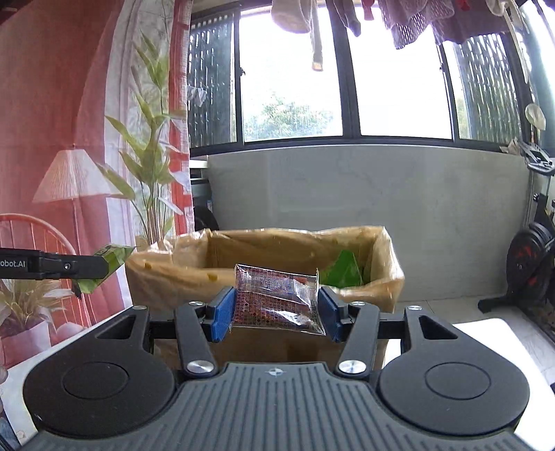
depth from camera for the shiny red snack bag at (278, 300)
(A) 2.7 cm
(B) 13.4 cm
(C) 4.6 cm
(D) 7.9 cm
B
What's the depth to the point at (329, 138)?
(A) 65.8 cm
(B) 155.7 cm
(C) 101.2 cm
B
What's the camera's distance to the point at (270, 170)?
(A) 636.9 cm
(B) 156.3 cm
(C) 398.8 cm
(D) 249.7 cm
B
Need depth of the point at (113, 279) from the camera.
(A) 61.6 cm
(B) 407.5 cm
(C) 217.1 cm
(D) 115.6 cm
A
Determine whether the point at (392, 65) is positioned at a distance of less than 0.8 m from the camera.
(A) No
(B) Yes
A
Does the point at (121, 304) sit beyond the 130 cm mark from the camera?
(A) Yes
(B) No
B
